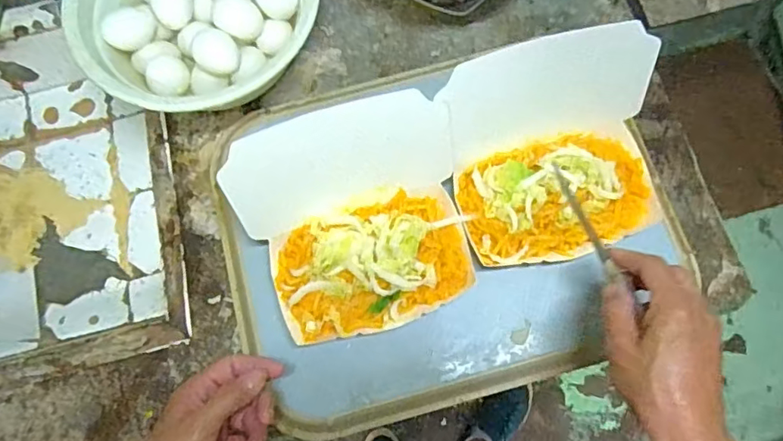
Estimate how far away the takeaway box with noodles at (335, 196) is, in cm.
47.9
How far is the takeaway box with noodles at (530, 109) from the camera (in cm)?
48.6
